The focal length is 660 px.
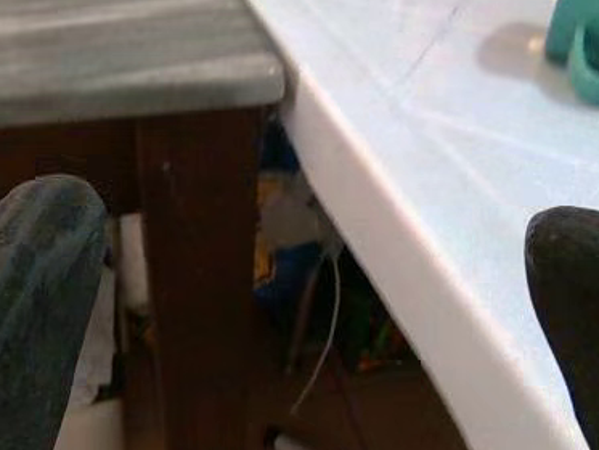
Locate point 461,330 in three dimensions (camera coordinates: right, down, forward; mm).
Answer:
(44, 28, 179)

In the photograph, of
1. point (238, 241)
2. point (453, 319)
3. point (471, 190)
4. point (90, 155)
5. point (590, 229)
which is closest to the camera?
point (590, 229)

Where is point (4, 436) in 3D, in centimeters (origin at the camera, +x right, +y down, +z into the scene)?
(-3.0, 2.1, 6.6)

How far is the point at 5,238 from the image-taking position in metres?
0.076

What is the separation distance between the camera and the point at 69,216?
3.39 inches

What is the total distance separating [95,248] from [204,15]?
26.1 cm

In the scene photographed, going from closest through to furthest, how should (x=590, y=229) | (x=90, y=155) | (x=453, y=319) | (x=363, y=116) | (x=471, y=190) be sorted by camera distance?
(x=590, y=229)
(x=453, y=319)
(x=471, y=190)
(x=363, y=116)
(x=90, y=155)

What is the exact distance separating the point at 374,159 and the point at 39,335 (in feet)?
0.566

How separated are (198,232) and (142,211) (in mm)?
33

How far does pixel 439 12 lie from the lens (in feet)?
1.187

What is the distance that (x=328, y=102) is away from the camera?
10.46 inches

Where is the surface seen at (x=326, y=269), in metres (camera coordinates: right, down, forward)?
(0.037, 0.060, 0.908)

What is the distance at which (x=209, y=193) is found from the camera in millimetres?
326

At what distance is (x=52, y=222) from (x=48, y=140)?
0.213 m

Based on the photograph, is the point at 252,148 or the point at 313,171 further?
the point at 252,148

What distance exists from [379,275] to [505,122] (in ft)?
0.288

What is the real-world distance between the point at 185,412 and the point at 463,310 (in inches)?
12.26

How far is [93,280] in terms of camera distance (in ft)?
0.311

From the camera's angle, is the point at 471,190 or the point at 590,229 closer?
the point at 590,229

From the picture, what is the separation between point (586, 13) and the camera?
0.912 ft

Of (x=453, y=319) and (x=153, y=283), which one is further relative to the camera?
(x=153, y=283)

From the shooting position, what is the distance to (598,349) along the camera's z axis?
84 mm

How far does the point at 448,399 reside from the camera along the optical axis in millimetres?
187
